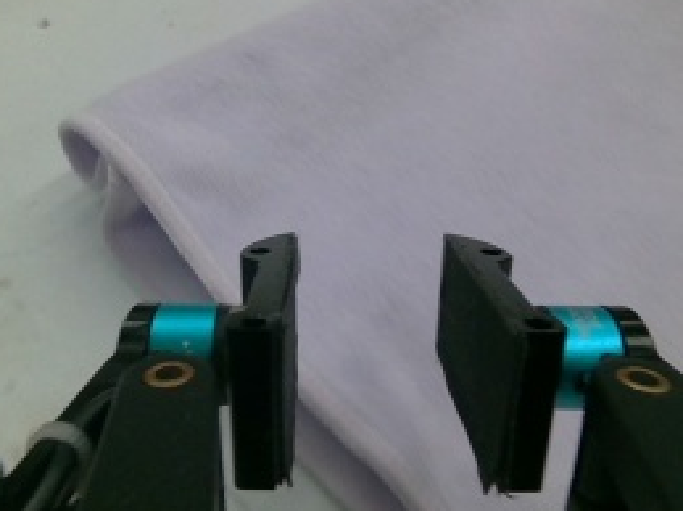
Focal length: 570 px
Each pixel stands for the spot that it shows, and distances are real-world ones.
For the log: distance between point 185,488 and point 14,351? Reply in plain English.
Measured in 3D, the distance from point 185,488 to point 14,351 is 13.1cm.
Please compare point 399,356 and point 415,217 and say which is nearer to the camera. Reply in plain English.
Looking at point 399,356 and point 415,217, what sits nearer the lens is point 399,356.
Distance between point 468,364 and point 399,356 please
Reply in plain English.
Point 399,356 lies at a distance from point 468,364 of about 7.1cm.
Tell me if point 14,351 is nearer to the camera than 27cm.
yes
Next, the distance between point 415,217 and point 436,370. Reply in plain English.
distance from point 415,217 to point 436,370 is roughly 5.5cm
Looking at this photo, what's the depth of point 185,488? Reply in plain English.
From the viewpoint of this photo, point 185,488 is 5.2cm away.
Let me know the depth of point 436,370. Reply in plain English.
The camera is separated from point 436,370 by 16.1cm.
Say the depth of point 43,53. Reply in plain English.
The distance between the lens and point 43,53 is 23.8cm.
